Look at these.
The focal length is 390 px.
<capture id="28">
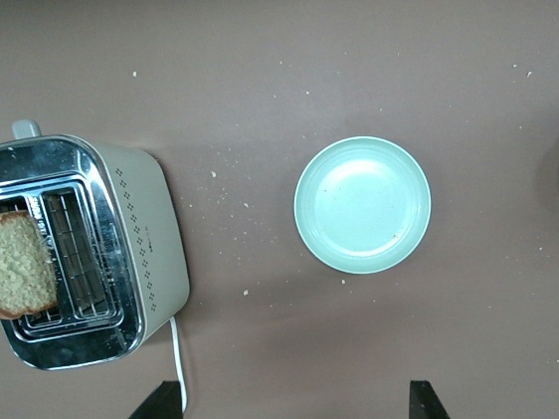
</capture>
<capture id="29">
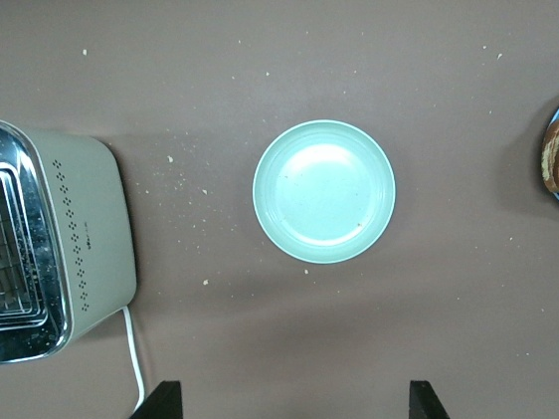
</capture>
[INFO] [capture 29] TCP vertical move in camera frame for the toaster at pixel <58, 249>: up
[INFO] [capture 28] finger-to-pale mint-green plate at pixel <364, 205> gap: 43 cm
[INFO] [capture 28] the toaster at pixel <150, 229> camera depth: 47 cm
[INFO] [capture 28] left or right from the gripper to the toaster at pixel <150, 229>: left
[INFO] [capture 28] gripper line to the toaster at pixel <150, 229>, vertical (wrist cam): up by 5 cm
